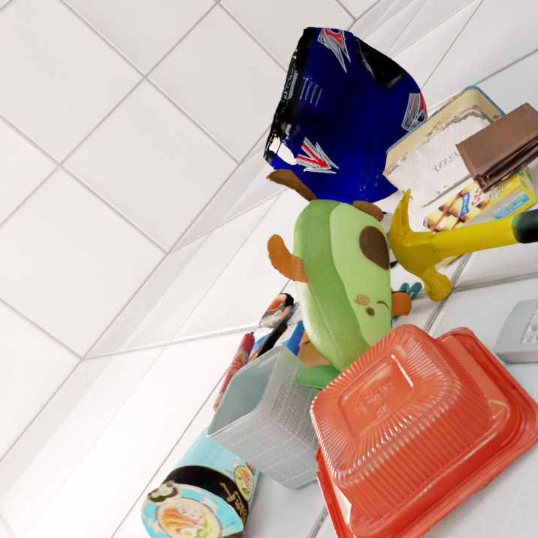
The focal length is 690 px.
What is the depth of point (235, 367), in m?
0.870
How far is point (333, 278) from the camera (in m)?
0.656
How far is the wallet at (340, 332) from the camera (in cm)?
80.5
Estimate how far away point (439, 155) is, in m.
0.890
